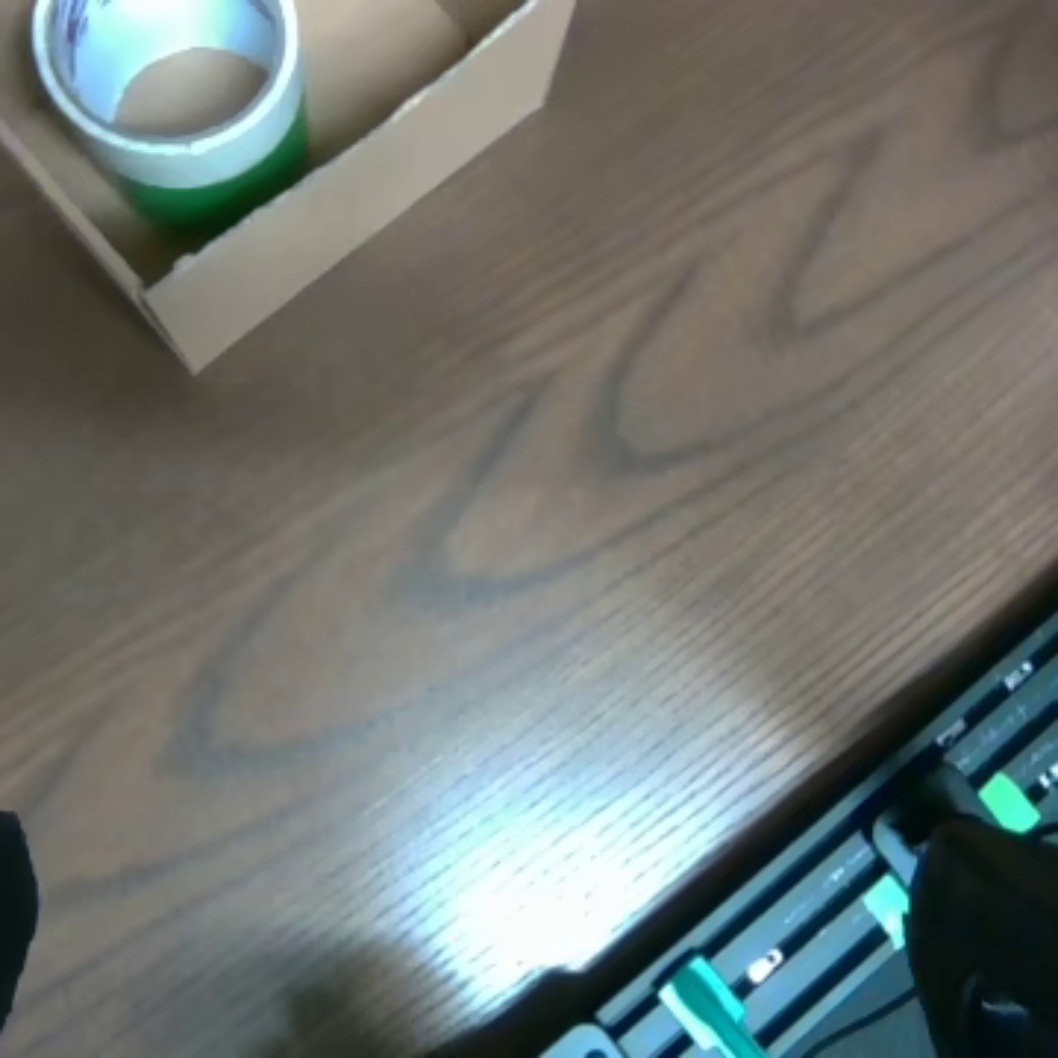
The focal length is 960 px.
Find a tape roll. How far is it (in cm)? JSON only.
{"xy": [201, 177], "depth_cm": 33.8}
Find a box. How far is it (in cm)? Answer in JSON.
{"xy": [409, 107], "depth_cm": 31.3}
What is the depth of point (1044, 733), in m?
0.384
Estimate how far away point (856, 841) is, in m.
0.370
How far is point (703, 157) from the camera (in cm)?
41.8
